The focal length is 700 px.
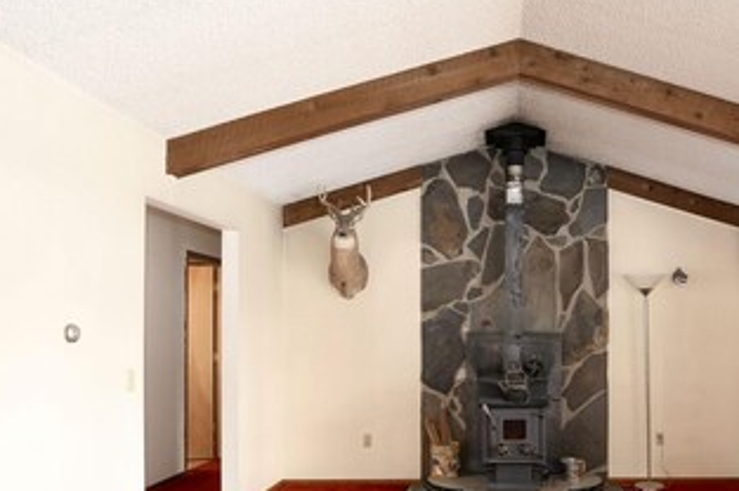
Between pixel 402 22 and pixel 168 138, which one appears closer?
pixel 402 22

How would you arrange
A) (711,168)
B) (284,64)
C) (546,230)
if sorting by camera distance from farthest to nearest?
(546,230)
(711,168)
(284,64)

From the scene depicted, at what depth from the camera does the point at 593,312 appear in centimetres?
548

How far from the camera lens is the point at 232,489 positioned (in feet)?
16.3

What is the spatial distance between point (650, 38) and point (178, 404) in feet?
15.7

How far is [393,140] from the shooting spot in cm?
503

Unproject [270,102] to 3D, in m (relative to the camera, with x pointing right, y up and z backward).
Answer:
(-0.50, 0.75, -4.04)

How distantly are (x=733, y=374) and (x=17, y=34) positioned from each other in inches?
203

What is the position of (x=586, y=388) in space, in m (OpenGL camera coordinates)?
(1.77, -1.16, -5.44)

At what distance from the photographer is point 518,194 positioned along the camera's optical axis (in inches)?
205

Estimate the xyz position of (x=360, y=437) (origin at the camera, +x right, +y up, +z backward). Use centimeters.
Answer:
(-5, -158, -576)

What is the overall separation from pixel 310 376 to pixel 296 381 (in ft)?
0.40

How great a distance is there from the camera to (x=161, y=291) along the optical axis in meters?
6.06

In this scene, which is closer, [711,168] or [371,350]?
[711,168]

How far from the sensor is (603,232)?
18.2ft

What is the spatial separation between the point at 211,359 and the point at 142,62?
4.10 meters

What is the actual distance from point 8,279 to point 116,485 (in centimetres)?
121

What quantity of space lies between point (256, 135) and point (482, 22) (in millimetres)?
1413

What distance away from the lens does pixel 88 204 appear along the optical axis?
3430 millimetres

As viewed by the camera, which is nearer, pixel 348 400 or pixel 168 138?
pixel 168 138

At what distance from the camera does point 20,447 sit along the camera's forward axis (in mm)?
2946

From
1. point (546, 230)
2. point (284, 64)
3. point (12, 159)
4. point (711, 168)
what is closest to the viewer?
point (12, 159)

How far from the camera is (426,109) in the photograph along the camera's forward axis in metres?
4.57
